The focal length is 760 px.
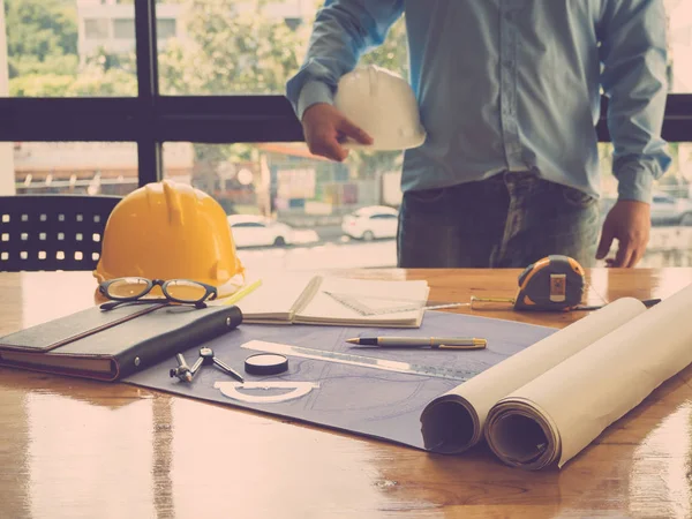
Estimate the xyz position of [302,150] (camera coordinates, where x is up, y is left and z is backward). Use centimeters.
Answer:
(37, 15, -256)

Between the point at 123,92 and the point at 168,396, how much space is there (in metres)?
2.01

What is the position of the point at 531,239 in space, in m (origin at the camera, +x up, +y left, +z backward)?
(0.04, -0.40, -1.65)

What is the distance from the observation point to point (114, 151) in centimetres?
260

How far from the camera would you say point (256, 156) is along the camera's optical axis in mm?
2570

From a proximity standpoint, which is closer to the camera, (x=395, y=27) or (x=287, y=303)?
(x=287, y=303)

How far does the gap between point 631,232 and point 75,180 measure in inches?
74.0

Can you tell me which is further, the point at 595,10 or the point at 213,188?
the point at 213,188

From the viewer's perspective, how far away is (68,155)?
2.64 meters

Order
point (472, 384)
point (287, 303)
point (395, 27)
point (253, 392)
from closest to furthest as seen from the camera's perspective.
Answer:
point (472, 384) → point (253, 392) → point (287, 303) → point (395, 27)

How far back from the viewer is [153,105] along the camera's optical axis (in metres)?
2.52

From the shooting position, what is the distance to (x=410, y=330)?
1.01 m

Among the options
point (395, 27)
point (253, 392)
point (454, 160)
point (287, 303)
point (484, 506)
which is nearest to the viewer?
point (484, 506)

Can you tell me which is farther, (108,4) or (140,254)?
(108,4)

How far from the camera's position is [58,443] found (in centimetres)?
66

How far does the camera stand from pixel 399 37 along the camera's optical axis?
2469 millimetres

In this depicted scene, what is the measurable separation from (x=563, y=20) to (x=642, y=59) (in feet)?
0.66

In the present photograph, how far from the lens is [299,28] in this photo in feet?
8.36

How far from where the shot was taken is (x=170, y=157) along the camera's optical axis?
258cm

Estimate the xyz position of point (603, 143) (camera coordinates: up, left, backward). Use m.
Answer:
(0.37, -0.82, -2.44)

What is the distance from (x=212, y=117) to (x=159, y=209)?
1.34 metres

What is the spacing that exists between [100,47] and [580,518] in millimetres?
2434

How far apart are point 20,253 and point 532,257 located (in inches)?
45.1
